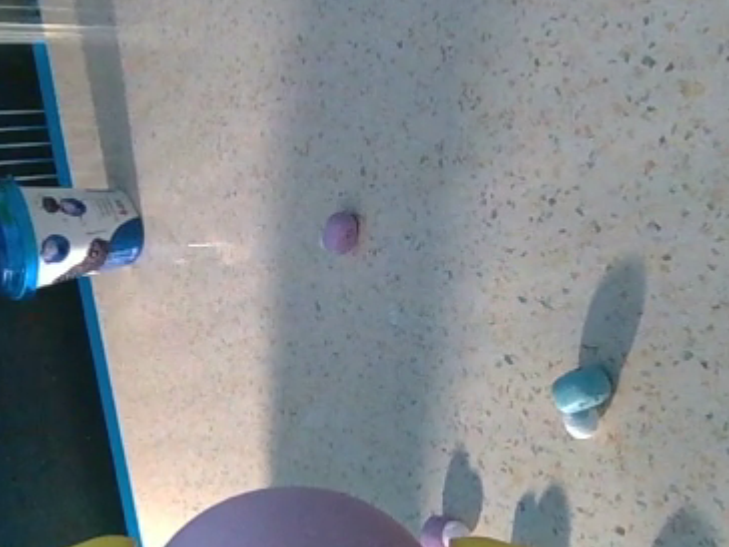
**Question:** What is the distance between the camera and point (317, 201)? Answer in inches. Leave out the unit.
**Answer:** 16.4

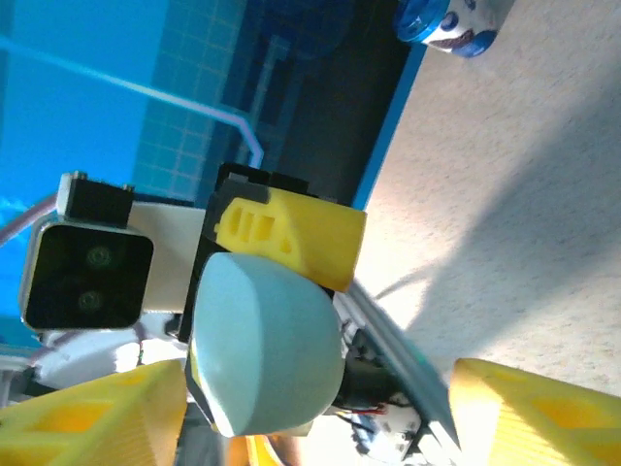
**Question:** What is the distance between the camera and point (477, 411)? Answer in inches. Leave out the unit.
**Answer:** 3.1

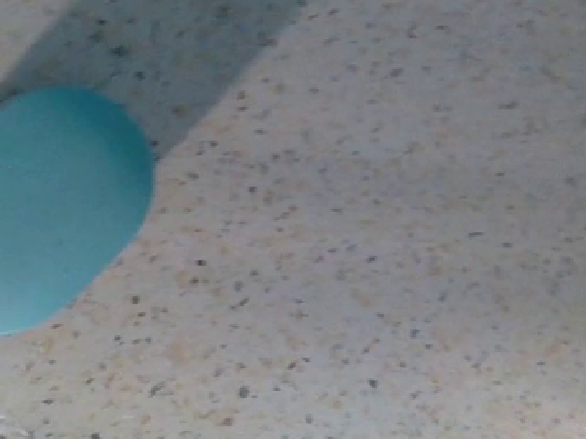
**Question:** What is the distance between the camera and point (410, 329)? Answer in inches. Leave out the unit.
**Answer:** 8.9

